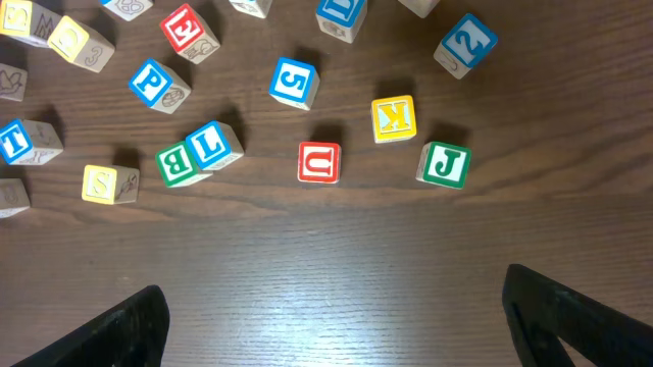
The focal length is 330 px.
Using screen coordinates where y increases downward, is the dy needed to move a cursor from the red-faced block near (318, 169) to the yellow cube near (393, 110) positive or negative?

Negative

If you slide a sheet of paper up over the printed photo from its bottom edge, which of the yellow cube near (393, 110) or the red-faced block near (318, 169) gets hidden first?

The red-faced block

